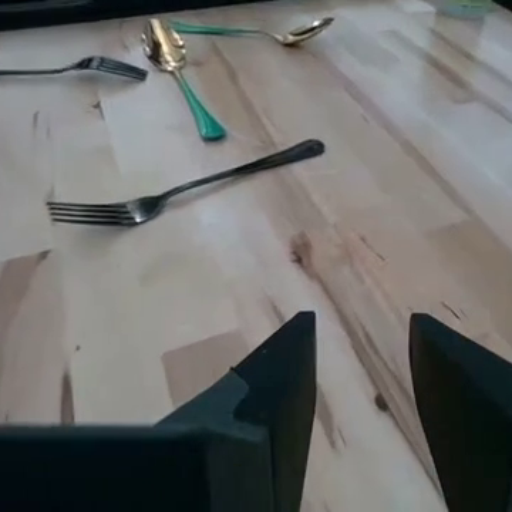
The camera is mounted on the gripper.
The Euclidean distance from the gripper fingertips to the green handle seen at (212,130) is 31.9 centimetres.
